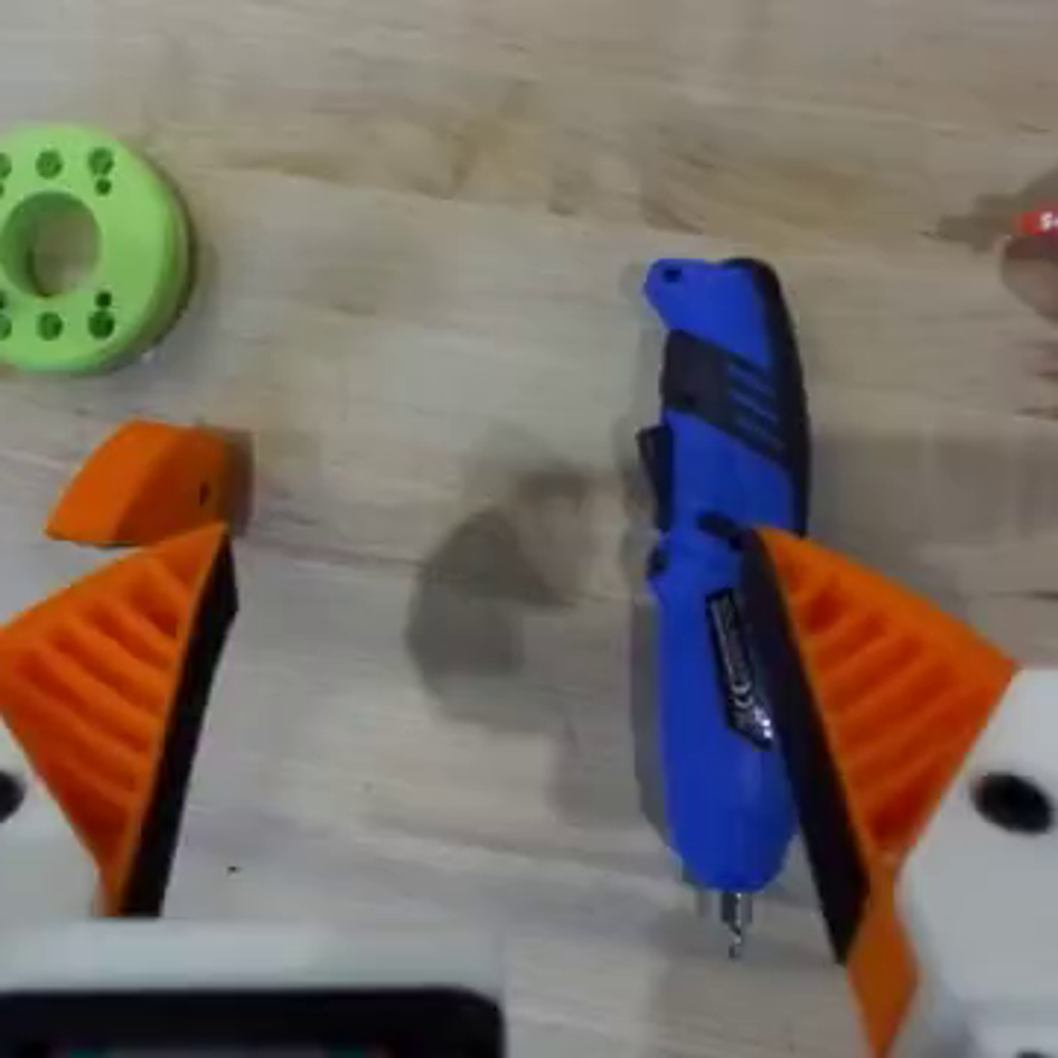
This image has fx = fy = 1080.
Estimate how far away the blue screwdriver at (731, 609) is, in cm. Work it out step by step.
Real size ≈ 21.6 cm
Endpoints: (714, 263), (747, 926)
Apparent size = √((747 − 714)² + (926 − 263)²) = 664 px
Depth = focal length × real size / apparent size = 1080 × 21.6 / 664 = 35.1 cm
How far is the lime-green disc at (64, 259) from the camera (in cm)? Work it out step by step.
Real size ≈ 8.6 cm
Endpoints: (64, 127), (64, 371)
Apparent size = 371 − 127 = 244 px
Depth = focal length × real size / apparent size = 1080 × 8.6 / 244 = 38.1 cm
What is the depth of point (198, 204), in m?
0.394
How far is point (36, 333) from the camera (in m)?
0.379
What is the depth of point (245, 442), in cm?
39.2
